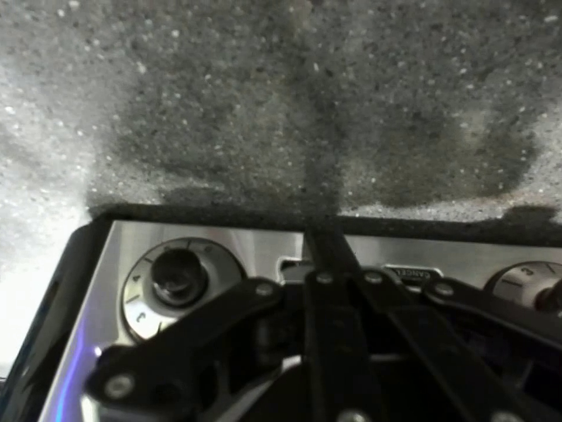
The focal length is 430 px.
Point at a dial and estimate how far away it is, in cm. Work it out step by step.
Location: (180, 278)
Edge pixels: (122, 311), (223, 247)
Apparent size = sqrt((223 - 122)^2 + (311 - 247)^2) = 120 px
Real size: about 4.6 cm
Depth = focal length * real size / apparent size = 430 * 4.6 / 120 = 16.5 cm
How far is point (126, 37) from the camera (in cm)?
13.8
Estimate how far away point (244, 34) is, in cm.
13.2
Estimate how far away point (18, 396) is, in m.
0.160
